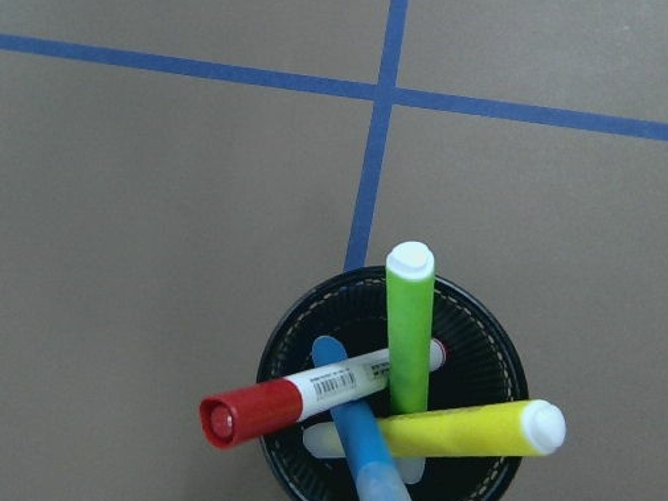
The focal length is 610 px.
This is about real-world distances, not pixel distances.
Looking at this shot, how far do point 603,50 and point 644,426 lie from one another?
0.20m

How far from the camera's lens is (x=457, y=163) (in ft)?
1.06

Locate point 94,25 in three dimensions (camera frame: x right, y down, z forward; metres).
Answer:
(-0.142, -0.133, 0.351)

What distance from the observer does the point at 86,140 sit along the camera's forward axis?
334 millimetres

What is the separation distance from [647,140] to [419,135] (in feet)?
0.39

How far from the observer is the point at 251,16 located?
349 mm

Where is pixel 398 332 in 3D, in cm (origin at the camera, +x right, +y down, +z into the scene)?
(2.2, 2.8, 21.3)

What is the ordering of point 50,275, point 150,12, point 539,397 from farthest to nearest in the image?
point 150,12 → point 50,275 → point 539,397

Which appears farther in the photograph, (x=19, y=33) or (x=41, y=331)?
(x=19, y=33)

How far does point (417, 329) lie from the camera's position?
0.688ft

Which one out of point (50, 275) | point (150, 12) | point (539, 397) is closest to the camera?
point (539, 397)

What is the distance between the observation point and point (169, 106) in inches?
13.27

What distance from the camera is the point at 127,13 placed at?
0.35 m

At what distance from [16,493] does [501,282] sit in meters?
0.26

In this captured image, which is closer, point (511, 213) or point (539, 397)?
point (539, 397)

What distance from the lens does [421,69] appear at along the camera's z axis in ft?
1.10

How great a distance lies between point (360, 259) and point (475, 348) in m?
0.10

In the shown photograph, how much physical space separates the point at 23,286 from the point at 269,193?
138 millimetres

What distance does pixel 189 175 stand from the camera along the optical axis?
12.87 inches

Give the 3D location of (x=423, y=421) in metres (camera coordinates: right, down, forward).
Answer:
(0.032, 0.060, 0.219)

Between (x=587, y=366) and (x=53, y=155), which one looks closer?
(x=587, y=366)

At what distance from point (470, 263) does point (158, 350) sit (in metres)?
0.16

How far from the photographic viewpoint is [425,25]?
343mm
